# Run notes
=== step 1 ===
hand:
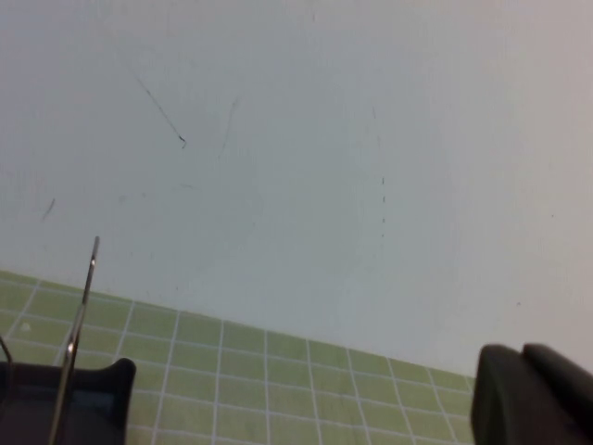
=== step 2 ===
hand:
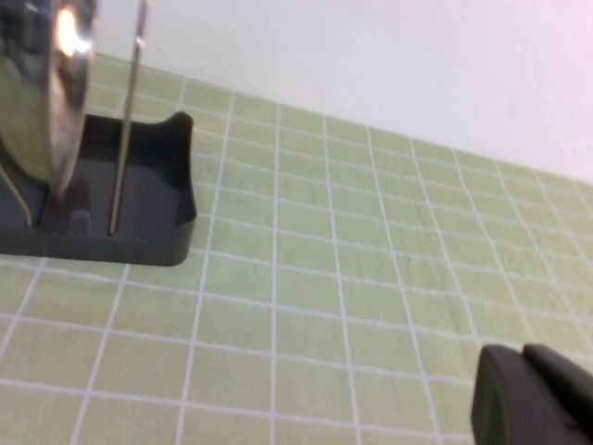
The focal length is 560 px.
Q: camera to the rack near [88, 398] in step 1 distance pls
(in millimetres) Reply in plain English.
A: From the look of it, the rack near [88, 398] in step 1 is 463mm from the camera.
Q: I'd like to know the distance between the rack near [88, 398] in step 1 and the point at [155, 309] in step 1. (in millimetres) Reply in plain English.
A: The distance from the rack near [88, 398] in step 1 to the point at [155, 309] in step 1 is 149mm.
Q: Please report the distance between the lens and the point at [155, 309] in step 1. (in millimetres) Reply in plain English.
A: The distance from the camera to the point at [155, 309] in step 1 comes out to 601mm.
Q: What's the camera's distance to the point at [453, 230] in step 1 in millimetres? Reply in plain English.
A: From the look of it, the point at [453, 230] in step 1 is 584mm from the camera.
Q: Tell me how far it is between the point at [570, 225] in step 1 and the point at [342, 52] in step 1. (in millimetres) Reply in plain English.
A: Straight-line distance, the point at [570, 225] in step 1 to the point at [342, 52] in step 1: 301mm.
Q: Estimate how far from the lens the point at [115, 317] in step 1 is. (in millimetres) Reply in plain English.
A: The camera sees the point at [115, 317] in step 1 at a depth of 570mm.
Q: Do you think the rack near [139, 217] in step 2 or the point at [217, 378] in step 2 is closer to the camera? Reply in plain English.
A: Comparing the rack near [139, 217] in step 2 with the point at [217, 378] in step 2, the nearer to the camera is the point at [217, 378] in step 2.
